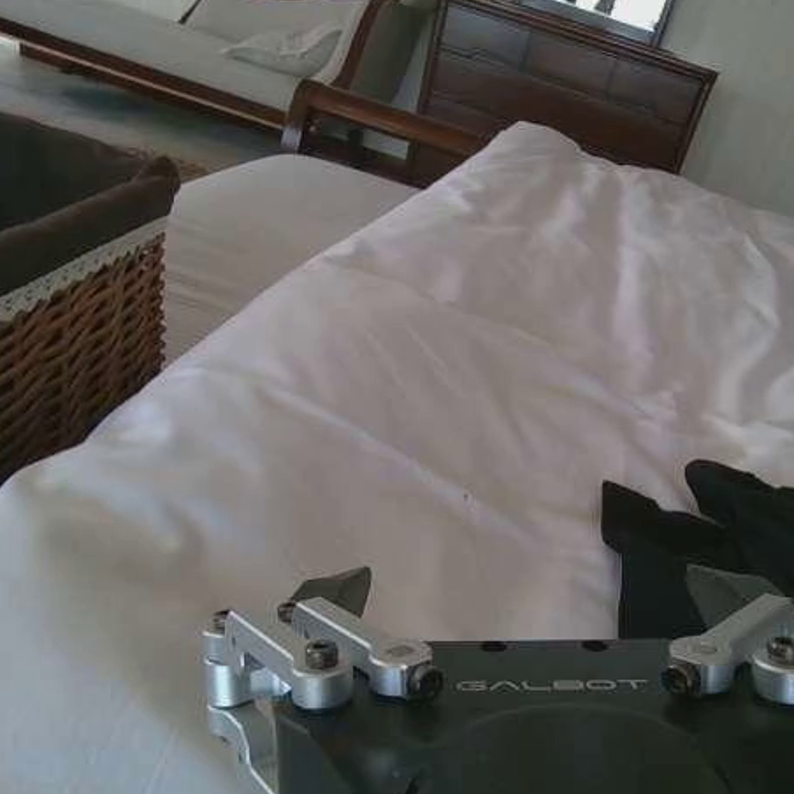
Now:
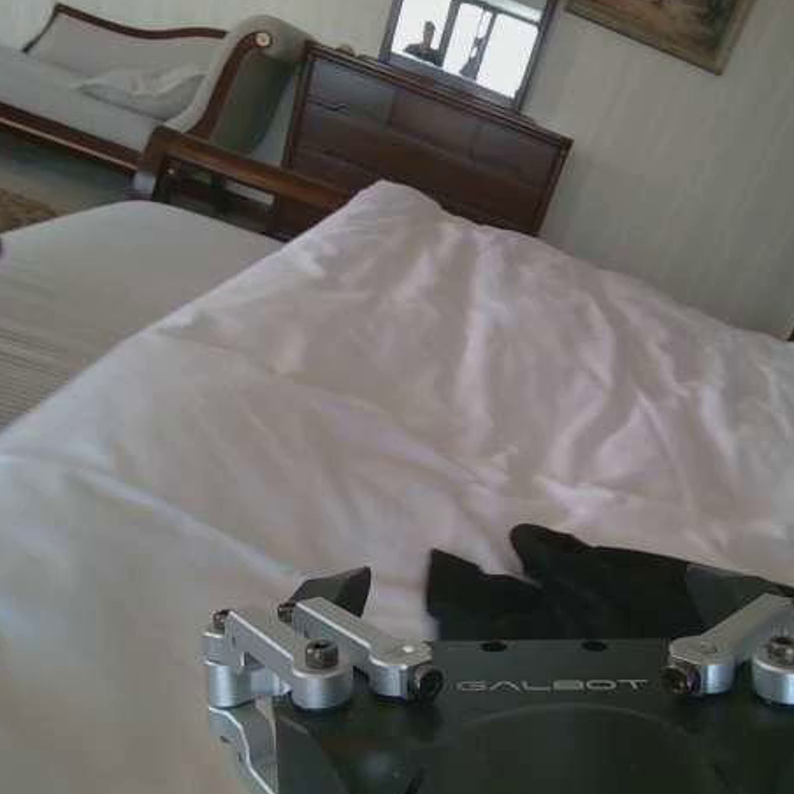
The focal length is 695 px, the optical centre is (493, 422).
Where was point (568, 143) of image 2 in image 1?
[712, 76]
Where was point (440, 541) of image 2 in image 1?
[612, 474]
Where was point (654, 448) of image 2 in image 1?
out of view
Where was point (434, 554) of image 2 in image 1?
[606, 486]
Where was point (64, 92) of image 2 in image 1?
[216, 57]
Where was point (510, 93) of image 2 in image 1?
[649, 27]
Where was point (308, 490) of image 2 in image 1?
[477, 416]
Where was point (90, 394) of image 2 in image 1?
[267, 315]
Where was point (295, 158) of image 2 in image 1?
[430, 108]
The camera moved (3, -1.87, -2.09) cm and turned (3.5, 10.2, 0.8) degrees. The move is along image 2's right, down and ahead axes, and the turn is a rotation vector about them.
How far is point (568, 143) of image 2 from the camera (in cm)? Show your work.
In image 1: (712, 76)
Lens distortion: small
Corrected for the turn = (712, 76) rotated by (-3.5, -10.2, -0.8) degrees = (574, 137)
Parallax in x = 574 - 568 = 6 px, too small to triangulate
Depth: about 294.2 cm
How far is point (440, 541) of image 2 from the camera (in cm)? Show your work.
In image 1: (612, 474)
Lens distortion: small
Corrected for the turn = (612, 474) rotated by (-3.5, -10.2, -0.8) degrees = (488, 515)
Parallax in x = 488 - 440 = 48 px
Pixels from centre = 488 - 493 = -5 px
Depth = (focal length * move right - pixels from centre * move ahead) / parallax = (695 * 3 - (-5) * (-2.09)) / 48 = (2085 - 10.45) / 48 = 2074.55 / 48 = 43.2 cm
